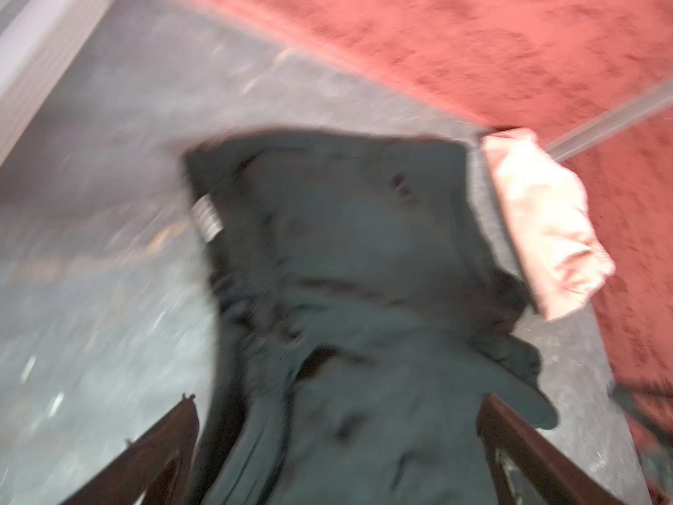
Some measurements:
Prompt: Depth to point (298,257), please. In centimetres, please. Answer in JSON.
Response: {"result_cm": 28.8}

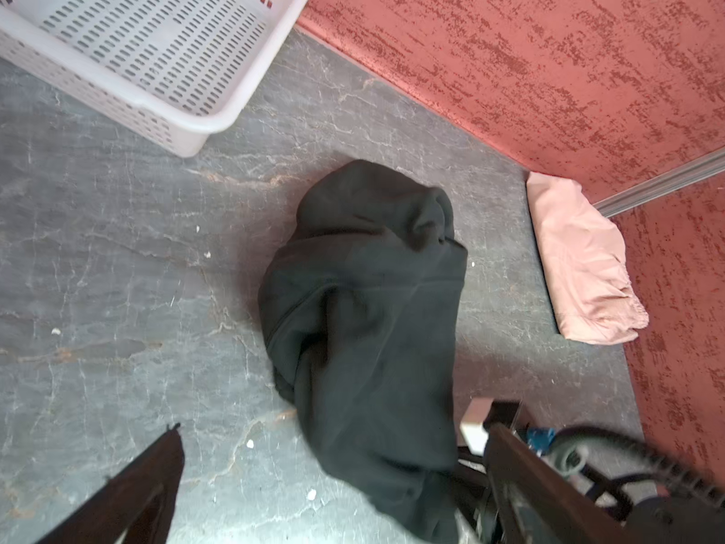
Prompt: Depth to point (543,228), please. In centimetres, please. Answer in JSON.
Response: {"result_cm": 65.3}

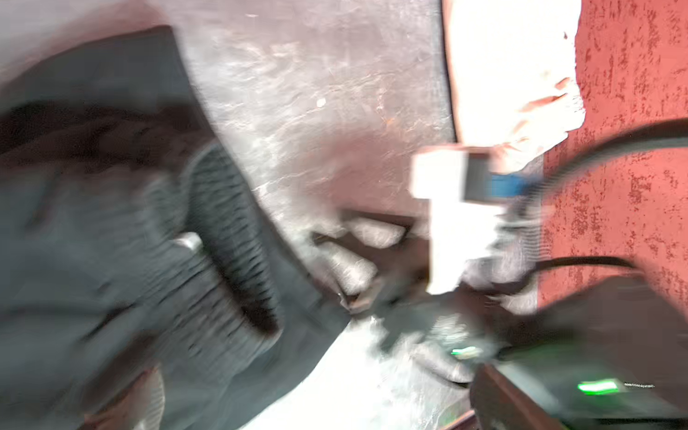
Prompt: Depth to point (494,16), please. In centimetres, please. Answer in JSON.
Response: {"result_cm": 42.6}

